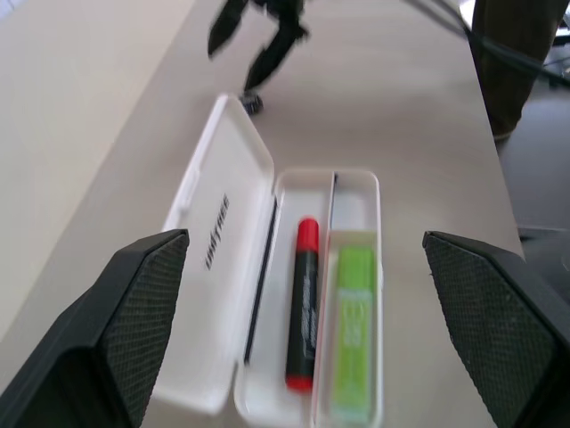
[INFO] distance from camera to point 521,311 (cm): 6.4
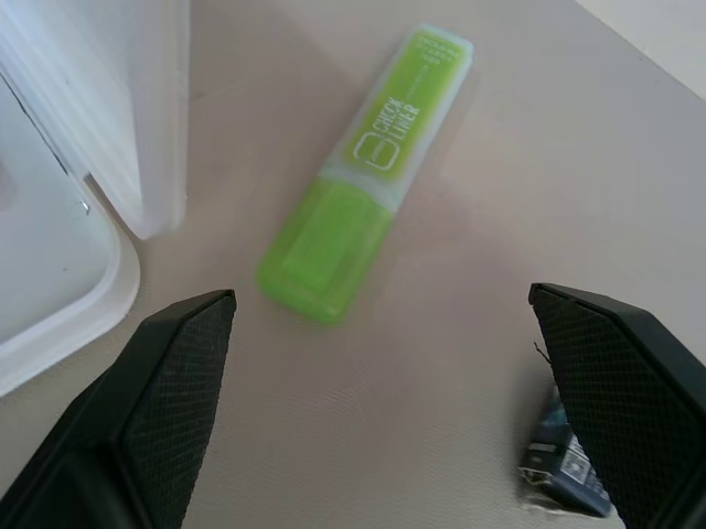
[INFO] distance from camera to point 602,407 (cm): 7.3
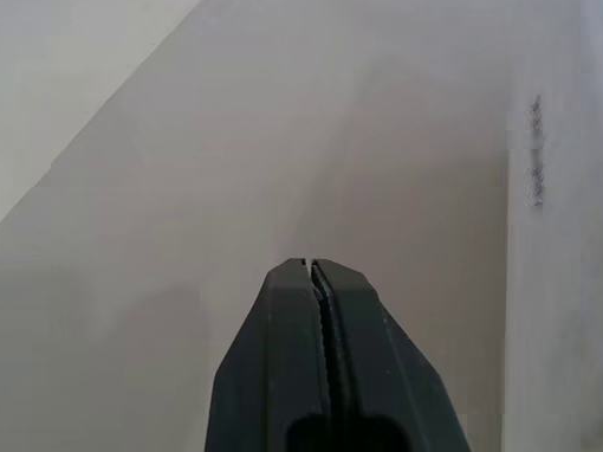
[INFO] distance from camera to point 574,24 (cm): 11.9
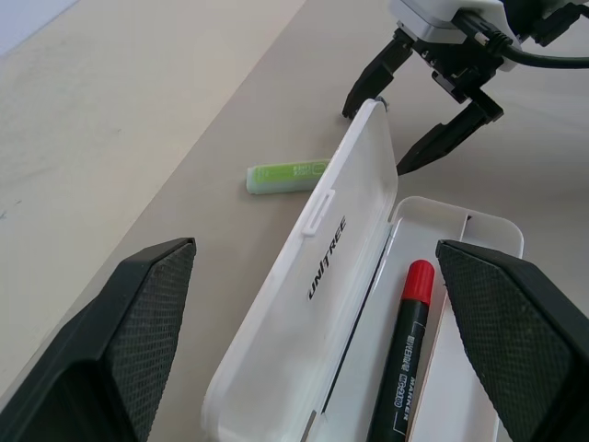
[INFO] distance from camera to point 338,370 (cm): 21.6
